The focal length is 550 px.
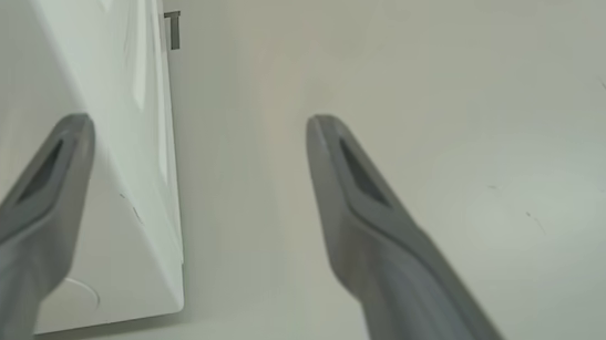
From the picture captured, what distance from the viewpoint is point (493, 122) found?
558 mm

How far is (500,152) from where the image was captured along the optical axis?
53.7 cm

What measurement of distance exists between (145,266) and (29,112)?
0.16 metres

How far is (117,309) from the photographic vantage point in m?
0.39

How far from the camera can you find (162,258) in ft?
1.16

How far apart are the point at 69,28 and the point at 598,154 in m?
0.48

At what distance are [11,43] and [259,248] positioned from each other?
0.32 meters

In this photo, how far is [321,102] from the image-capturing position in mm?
574

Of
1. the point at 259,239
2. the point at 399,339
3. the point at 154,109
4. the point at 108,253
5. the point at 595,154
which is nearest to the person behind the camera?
the point at 399,339

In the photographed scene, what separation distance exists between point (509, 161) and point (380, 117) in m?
0.11

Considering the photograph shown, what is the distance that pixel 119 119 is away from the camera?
28.1 cm

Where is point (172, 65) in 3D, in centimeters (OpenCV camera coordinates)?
(-14.8, -11.7, 60.5)

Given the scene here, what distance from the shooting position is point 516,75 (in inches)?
23.38

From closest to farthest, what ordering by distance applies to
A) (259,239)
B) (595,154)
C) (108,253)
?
(108,253) → (259,239) → (595,154)

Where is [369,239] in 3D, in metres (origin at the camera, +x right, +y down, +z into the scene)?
(0.009, 0.009, 0.082)

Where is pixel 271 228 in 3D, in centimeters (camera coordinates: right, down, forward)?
(-2.8, 5.0, 48.5)

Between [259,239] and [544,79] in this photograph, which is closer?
[259,239]

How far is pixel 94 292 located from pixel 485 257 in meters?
0.30

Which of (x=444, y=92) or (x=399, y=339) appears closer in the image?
(x=399, y=339)

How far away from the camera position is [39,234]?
0.07 meters

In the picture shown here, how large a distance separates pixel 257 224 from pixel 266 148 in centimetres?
8.3

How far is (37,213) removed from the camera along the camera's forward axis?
72mm

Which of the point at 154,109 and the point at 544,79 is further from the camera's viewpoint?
the point at 544,79
